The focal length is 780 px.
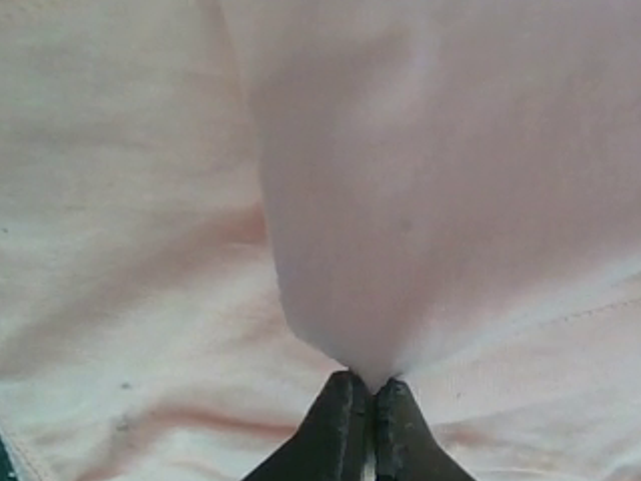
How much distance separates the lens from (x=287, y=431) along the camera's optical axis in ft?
0.71

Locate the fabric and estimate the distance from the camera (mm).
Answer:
[541, 115], 172 mm

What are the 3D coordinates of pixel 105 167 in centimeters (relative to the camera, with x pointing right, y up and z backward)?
(-4.9, 1.7, -18.7)

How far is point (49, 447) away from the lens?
20.5cm

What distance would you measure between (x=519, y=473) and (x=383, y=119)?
13.1 cm

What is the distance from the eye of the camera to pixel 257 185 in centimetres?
19.3

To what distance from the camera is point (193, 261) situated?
19.8 cm

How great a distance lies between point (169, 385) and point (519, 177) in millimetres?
106

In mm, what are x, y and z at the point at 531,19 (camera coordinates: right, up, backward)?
(46, 48, -170)

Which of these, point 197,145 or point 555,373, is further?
point 555,373

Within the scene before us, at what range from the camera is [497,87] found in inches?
6.74

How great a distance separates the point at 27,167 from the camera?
0.602 ft

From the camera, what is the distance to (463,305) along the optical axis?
0.17 m

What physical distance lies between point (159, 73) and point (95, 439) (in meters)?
0.10

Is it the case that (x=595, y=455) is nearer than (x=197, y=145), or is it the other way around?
(x=197, y=145)

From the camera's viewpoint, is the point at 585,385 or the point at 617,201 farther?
the point at 585,385

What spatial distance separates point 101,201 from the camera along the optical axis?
19.0 centimetres

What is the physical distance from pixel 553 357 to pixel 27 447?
5.58 inches
